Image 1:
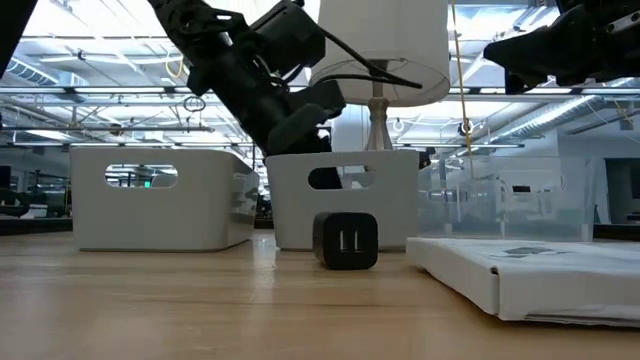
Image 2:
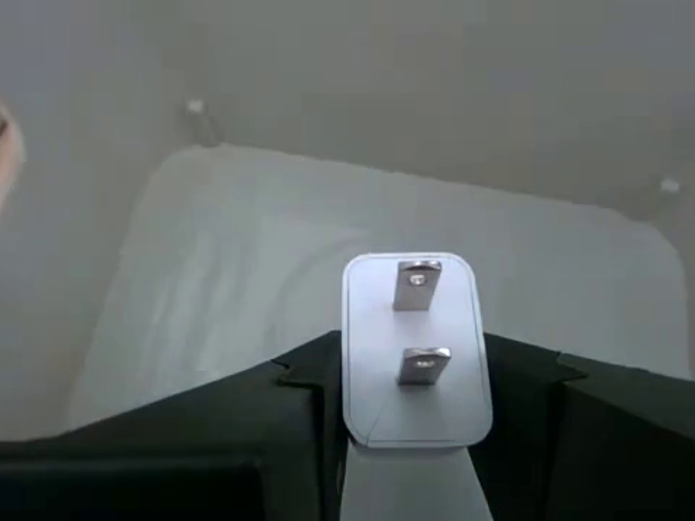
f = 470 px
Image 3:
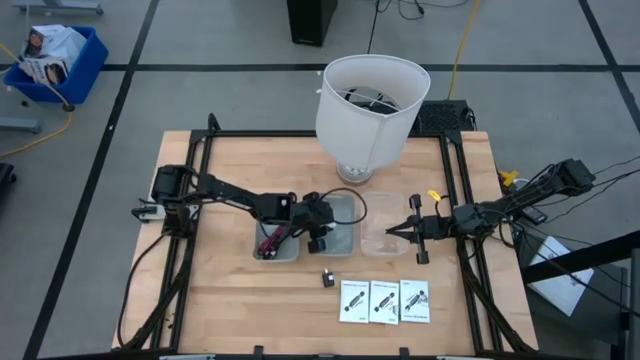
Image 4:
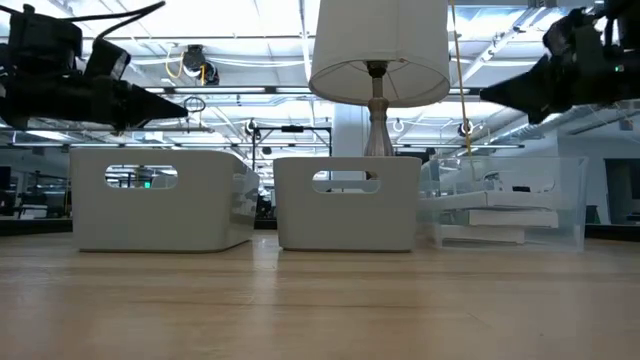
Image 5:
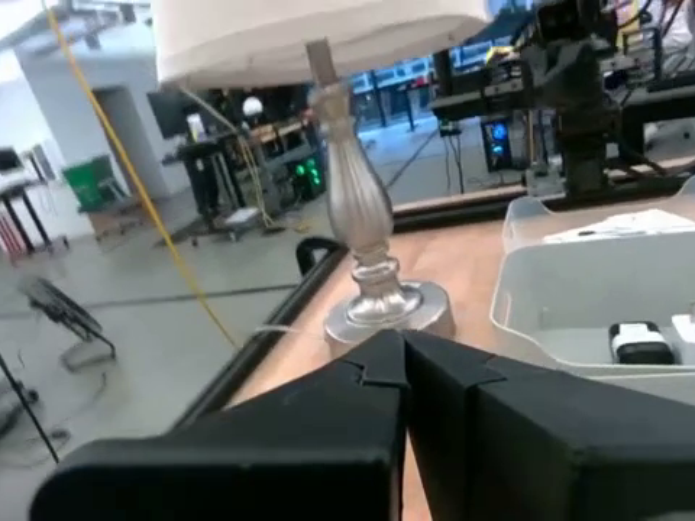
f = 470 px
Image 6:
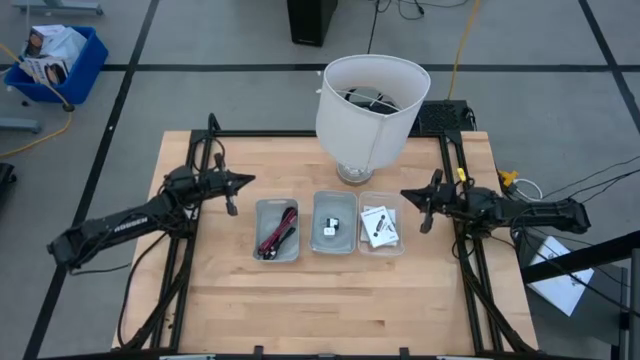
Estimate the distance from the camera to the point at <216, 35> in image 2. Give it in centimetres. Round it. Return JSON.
{"answer_cm": 13}
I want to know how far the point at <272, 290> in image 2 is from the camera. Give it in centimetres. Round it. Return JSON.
{"answer_cm": 16}
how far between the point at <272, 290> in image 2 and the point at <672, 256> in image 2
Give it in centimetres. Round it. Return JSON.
{"answer_cm": 13}
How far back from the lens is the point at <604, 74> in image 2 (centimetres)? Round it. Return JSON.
{"answer_cm": 12}
